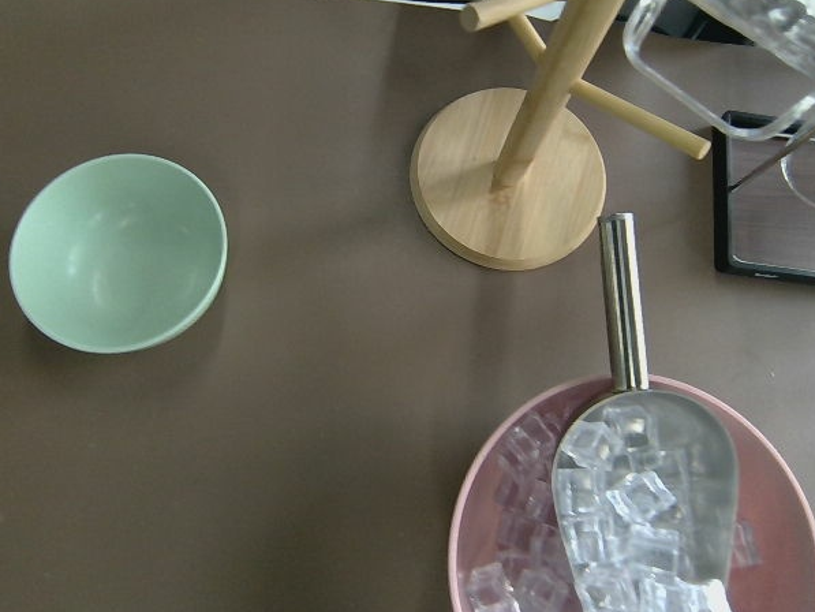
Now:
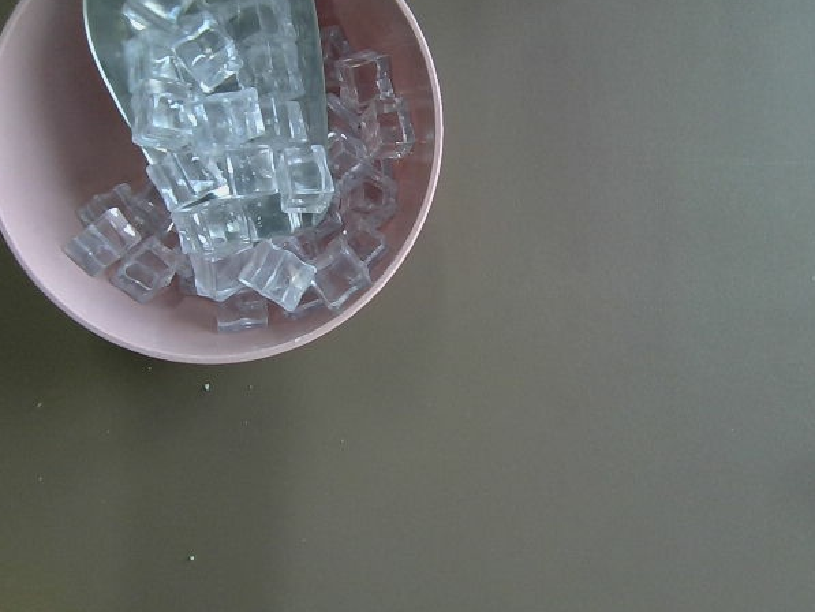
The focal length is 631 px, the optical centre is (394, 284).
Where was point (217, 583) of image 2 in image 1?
out of view
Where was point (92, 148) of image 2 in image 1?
[473, 526]
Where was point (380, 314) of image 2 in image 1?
out of view
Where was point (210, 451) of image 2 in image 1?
out of view
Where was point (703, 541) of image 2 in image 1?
out of view
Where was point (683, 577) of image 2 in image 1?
out of view
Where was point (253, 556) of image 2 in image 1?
out of view
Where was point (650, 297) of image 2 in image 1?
out of view
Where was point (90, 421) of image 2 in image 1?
out of view
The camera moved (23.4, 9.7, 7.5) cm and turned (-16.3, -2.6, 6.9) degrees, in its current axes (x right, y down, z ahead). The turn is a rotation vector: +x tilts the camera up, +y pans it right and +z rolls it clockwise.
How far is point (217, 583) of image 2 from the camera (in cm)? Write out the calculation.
Same point in image 1: out of view, so can't triangulate
Depth by eye ≈ 36.5 cm
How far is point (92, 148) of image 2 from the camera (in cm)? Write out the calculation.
Same point in image 1: (473, 526)
Lens distortion: small
Without the rotation = (473, 526) rotated by (16.3, 2.6, -6.9) degrees = (513, 325)
Shift in x = 513 - 92 = 421 px
Pixels from centre = 513 - 394 = 119 px
Depth = (focal length · move right - pixels from centre · move ahead) / shift = (631 · 23.4 - 119 · 7.5) / 421 = (14765.4 - 892.5) / 421 = 13872.9 / 421 = 33.0 cm
